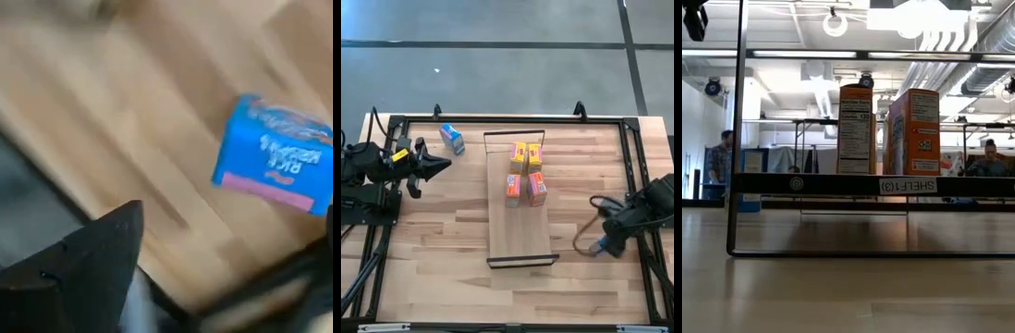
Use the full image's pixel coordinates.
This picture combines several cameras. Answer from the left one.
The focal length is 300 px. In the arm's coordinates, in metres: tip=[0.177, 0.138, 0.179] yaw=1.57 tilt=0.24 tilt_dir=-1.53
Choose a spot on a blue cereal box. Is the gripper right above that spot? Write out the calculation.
Blue cereal box: at (280, 157)
Where the gripper would land: (255, 156)
Offset right in the picture ≈ 0.014 m
Offset up in the picture ≈ 0.000 m
Picture right, in the arm's axes = (cos(yaw), sin(yaw)) = (cos(1.57), sin(1.57)) = (0.001, 1.000)
Picture up, in the arm's axes = (-sin(yaw), cos(yaw)) = (-1.000, 0.001)
Move = offset right * picture right + offset up * picture up = 0.014 * (0.001, 1.000) + 0.000 * (-1.000, 0.001) = (0.000, 0.014) m
Target = tip + move = (0.177, 0.138) + (0.000, 0.014) = (0.177, 0.152) m
Distance to move = sqrt(0.000^2 + 0.014^2) = 0.014 m
Lined up (within 0.02 m)? 0.014 < 0.02, so yes
